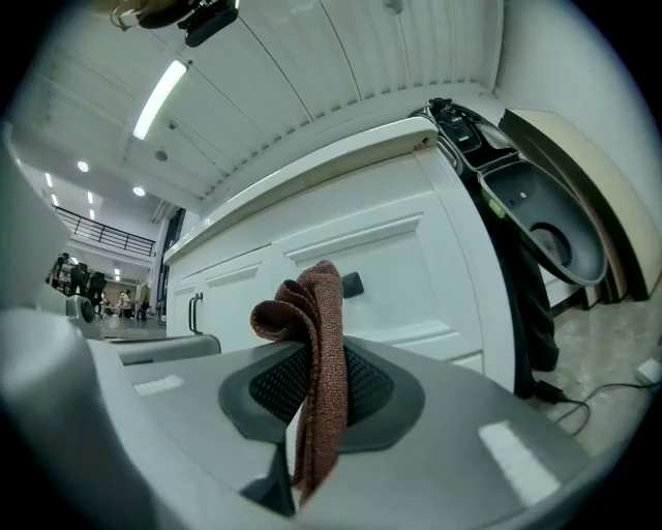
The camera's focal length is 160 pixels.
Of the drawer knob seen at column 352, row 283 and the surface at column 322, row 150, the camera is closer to the drawer knob seen at column 352, row 283.
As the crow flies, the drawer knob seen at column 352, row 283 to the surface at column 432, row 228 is 134mm.
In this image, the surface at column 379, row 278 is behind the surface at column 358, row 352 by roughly 130mm.
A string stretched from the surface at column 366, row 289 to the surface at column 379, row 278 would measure 22mm.
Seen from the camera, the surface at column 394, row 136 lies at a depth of 205mm.
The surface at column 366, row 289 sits 211mm from the camera.
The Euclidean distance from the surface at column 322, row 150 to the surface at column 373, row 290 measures 261mm.
